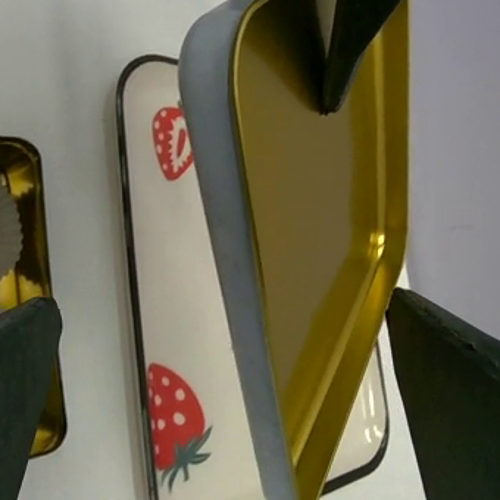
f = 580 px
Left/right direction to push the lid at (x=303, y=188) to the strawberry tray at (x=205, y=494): left.
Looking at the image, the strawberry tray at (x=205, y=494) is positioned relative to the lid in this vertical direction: down.
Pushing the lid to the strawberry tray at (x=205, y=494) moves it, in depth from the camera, farther
